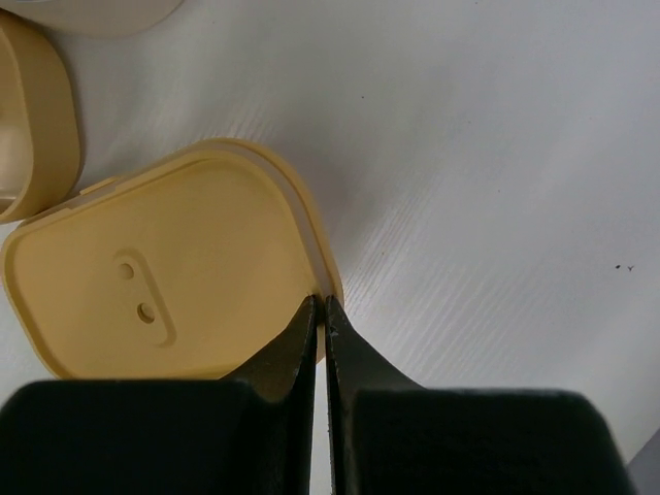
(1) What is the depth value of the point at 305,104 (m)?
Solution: 0.205 m
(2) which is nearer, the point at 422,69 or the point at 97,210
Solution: the point at 97,210
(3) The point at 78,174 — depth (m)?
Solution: 0.207 m
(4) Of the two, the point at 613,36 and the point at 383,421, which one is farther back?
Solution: the point at 613,36
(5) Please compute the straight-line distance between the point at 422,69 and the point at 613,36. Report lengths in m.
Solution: 0.097 m
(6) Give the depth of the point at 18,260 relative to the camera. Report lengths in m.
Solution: 0.202 m
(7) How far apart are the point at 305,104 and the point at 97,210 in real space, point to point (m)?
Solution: 0.110 m
